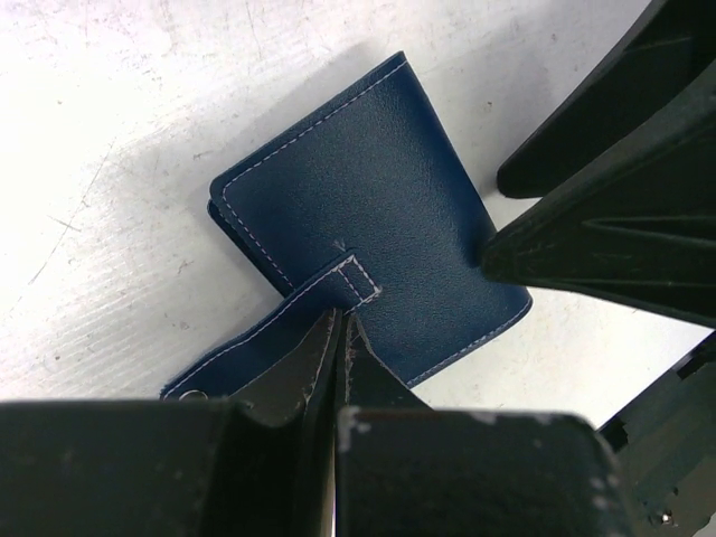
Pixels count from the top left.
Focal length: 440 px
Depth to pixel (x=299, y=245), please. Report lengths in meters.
0.139 m or so.
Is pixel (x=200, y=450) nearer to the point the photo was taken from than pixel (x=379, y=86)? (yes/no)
Yes
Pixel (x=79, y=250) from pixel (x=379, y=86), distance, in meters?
Somewhere around 0.101 m.
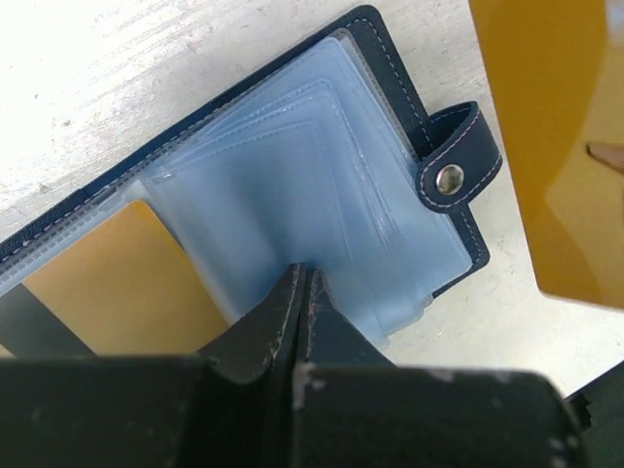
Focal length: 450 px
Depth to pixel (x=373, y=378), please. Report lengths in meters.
0.033 m or so.
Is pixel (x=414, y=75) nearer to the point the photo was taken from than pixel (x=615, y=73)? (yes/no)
No
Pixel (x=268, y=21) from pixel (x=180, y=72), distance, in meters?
Somewhere around 0.030 m.
